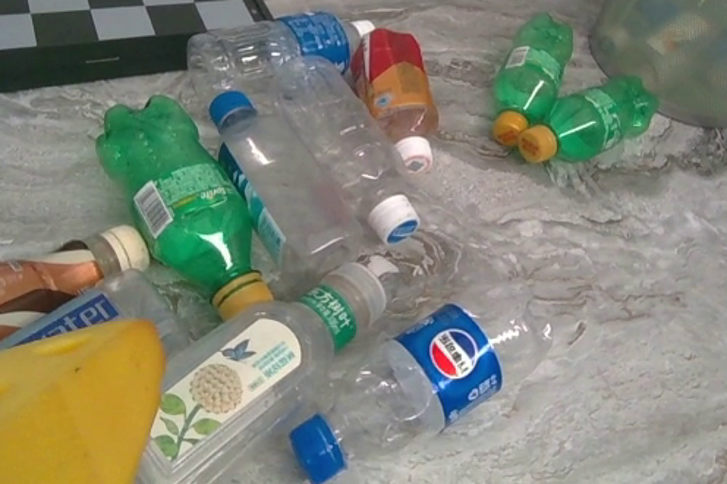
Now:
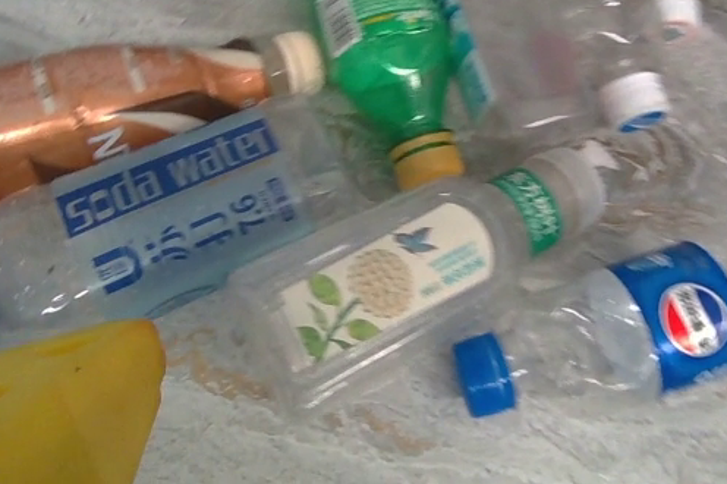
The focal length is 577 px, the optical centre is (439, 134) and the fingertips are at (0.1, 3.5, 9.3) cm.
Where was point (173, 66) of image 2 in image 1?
[16, 274]
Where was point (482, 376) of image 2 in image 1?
[315, 448]
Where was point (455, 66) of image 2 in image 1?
[254, 224]
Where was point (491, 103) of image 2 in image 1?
[284, 243]
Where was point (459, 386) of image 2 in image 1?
[301, 468]
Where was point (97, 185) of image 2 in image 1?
out of view
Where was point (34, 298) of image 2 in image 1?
out of view
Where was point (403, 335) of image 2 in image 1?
[241, 422]
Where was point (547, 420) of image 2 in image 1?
[380, 476]
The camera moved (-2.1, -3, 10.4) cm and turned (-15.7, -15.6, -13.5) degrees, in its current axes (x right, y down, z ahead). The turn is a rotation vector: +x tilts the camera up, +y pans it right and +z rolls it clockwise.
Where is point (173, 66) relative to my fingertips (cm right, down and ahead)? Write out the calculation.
Match in image 1: (16, 274)
Lens distortion: too large to triangulate
Depth: about 23.5 cm
Right of the camera = (x - centre x) * depth / focal length = (173 - 439) * 23.5 / 577 = -10.8 cm
Down from the camera = (y - centre y) * depth / focal length = (66 - 134) * 23.5 / 577 = -2.8 cm
From the fingertips = (right, down, depth) - fingertips = (-10.8, -2.8, 23.5) - (0.1, 3.5, 9.3) = (-10.9, -6.3, 14.2) cm
If I closed now, would that point be between the fingertips? no
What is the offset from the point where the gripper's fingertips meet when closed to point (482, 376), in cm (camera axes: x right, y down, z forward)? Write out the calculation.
Match in image 1: (315, 448)
Lens distortion: small
Without the rotation = (315, 448) rotated by (15.7, 15.6, 13.5) degrees = (434, 245)
Disparity in y = 245 - 376 = -131 px
Pixels from centre = 245 - 134 = 111 px
Depth = (focal length * move down - pixels from centre * move ahead) / disparity = (577 * (-3) - 111 * 10.4) / (-131) = (-1731 - 1154.4) / (-131) = -2885.4 / (-131) = 22.0 cm
Right of the camera = (x - centre x) * depth / focal length = (482 - 439) * 22.0 / 577 = 1.6 cm
Down from the camera = (y - centre y) * depth / focal length = (376 - 134) * 22.0 / 577 = 9.2 cm
From the fingertips = (right, down, depth) - fingertips = (1.6, 9.2, 22.0) - (0.1, 3.5, 9.3) = (1.5, 5.7, 12.7) cm
If I closed now, would that point be between the fingertips? no
